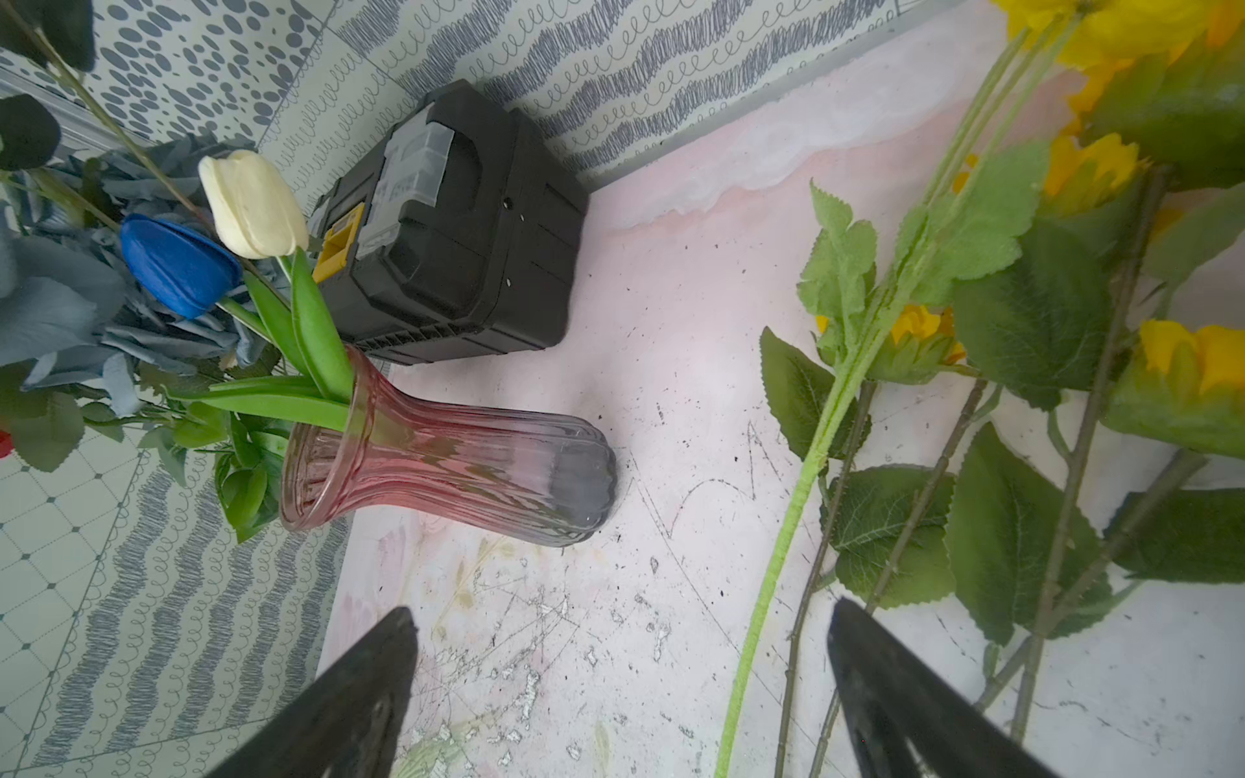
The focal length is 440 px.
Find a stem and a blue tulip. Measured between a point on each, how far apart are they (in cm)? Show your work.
Stem: at (840, 484), depth ≈ 24.9 cm
Blue tulip: at (188, 271), depth ≈ 19.8 cm
Offset in the image plane ≈ 33.9 cm
Depth offset = 24.9 − 19.8 = 5.1 cm
Straight-line distance = √(offset in the image plane² + depth offset²) = √(33.9² + 5.1²) = 34.3 cm
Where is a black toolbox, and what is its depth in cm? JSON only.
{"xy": [447, 279], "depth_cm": 36.6}
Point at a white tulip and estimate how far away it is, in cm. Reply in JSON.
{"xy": [261, 225], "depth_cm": 19.7}
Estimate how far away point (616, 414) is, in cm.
39.5
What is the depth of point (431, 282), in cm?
36.0
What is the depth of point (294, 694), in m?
0.667
